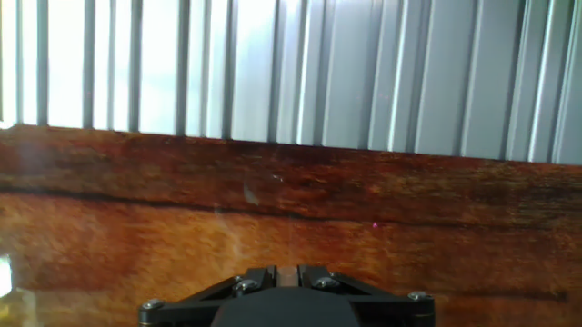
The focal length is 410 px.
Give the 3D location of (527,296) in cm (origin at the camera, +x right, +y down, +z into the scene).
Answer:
(21.0, 12.3, 37.0)

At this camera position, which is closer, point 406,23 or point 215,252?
point 406,23

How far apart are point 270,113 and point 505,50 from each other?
202mm

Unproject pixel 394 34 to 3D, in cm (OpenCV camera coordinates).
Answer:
(8.3, -10.5, 34.2)

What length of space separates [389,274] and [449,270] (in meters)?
0.053

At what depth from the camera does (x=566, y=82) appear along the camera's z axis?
1.128ft

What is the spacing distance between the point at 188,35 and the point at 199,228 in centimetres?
16.7

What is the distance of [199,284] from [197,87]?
17.6 cm

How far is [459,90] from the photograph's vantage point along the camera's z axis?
1.136 feet

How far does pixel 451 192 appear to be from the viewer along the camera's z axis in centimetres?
36.0

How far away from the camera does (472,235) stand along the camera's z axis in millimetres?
365

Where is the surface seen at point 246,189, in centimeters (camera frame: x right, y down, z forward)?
(-4.2, 2.6, 36.3)

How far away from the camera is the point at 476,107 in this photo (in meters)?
0.347

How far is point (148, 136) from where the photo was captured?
0.357 m

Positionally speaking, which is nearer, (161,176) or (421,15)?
(421,15)

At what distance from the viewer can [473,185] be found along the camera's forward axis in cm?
35.8

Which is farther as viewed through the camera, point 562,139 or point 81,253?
point 81,253

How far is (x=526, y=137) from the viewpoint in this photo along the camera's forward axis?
349 millimetres

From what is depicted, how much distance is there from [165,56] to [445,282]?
0.315 meters

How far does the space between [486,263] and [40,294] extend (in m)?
0.403

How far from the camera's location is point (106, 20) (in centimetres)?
34.6
